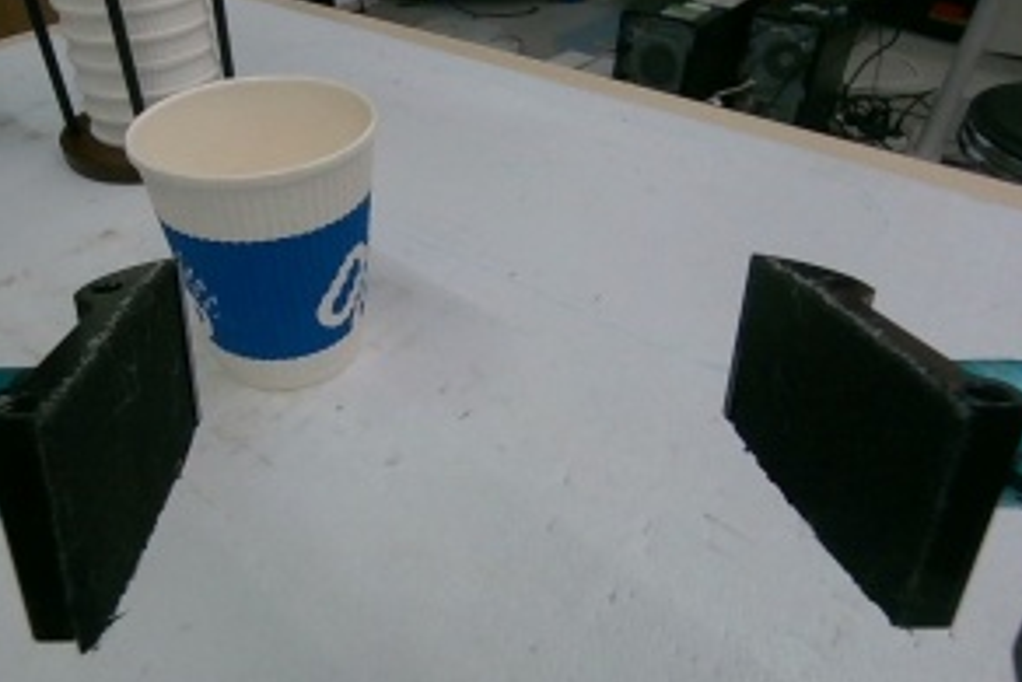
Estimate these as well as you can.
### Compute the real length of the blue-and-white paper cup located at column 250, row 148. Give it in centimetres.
I'd say 10.8 centimetres.

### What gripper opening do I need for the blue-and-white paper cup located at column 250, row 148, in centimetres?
6.2 centimetres or so.

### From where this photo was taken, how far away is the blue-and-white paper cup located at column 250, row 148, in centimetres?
About 27.5 centimetres.

